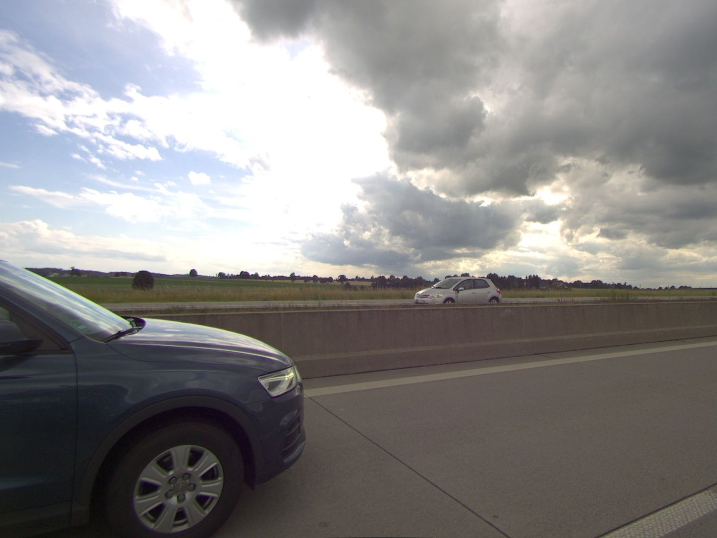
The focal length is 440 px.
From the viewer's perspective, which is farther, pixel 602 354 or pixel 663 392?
pixel 602 354

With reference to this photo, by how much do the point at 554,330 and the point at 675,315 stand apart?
15.8 ft

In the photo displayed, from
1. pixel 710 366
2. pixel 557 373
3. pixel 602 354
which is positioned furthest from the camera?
pixel 602 354

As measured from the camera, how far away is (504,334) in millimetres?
8120

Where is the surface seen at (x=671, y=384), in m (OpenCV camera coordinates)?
(4.43, 1.54, 5.82)

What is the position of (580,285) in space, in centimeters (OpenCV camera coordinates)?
(2422, 167, 4523)

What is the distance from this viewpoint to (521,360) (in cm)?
735

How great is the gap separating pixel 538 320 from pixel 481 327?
4.98 ft

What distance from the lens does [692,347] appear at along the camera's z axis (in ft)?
29.2

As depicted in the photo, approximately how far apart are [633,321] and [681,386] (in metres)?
4.86

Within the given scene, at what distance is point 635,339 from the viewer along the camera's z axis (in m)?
9.86

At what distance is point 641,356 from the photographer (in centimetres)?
777

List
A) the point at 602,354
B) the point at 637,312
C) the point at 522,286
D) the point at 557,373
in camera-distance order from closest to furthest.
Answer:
the point at 557,373
the point at 602,354
the point at 637,312
the point at 522,286

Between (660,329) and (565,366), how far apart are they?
5.53 meters

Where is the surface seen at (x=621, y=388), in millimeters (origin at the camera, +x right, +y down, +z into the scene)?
(3604, 1528, 5667)

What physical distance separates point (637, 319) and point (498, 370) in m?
5.75

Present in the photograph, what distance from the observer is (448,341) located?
294 inches

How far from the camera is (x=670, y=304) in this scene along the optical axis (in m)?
10.9

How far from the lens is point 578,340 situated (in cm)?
899

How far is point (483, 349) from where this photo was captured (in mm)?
7773

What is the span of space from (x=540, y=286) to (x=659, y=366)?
36.4 metres

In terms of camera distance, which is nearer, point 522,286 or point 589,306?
point 589,306

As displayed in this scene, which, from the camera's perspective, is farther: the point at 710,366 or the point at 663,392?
the point at 710,366
